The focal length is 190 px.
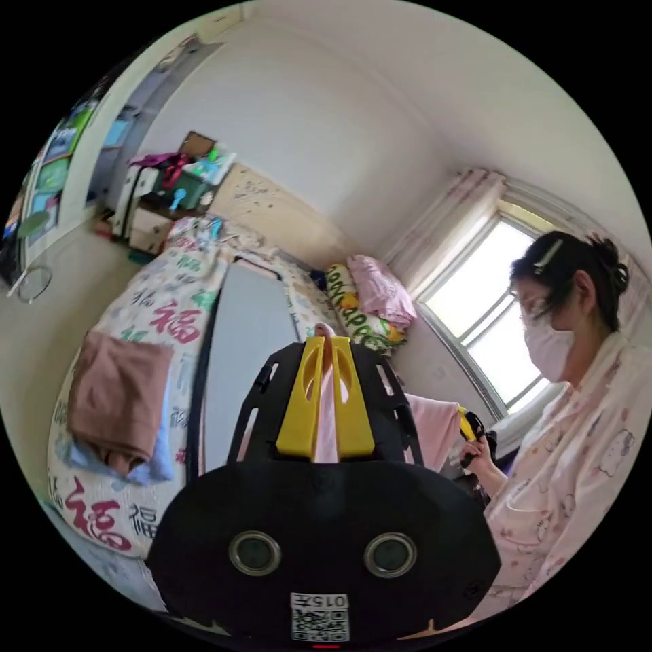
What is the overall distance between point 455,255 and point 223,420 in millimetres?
1990

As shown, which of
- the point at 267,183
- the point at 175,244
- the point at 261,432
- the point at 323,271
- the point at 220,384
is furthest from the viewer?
the point at 323,271

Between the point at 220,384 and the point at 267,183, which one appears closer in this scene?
the point at 220,384

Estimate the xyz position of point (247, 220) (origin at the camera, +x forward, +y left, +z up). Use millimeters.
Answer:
(1397, 703, 974)

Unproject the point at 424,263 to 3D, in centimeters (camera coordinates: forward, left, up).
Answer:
(146.1, -81.6, 60.2)

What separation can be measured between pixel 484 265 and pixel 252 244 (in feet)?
6.473

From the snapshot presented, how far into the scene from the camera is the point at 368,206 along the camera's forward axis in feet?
5.548

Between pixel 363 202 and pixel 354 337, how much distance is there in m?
1.411

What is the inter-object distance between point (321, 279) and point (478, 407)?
1.590 meters

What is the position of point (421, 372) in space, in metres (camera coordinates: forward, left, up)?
(1.344, -0.705, -0.298)

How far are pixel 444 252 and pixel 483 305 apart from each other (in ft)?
1.816

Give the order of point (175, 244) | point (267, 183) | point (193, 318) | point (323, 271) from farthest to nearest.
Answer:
point (323, 271) > point (267, 183) > point (175, 244) > point (193, 318)

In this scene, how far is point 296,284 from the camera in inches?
55.71

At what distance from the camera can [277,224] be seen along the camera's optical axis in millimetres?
1523

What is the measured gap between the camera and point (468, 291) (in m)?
1.389

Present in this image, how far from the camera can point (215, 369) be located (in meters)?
0.490

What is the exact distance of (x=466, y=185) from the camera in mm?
1214

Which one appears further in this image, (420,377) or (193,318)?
(420,377)

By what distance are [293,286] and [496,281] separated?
166.5 centimetres

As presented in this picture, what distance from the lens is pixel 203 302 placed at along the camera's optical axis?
661 millimetres

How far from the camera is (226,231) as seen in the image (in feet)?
3.738

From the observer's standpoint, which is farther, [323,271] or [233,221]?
[323,271]

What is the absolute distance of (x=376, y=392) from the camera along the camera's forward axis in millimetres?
81
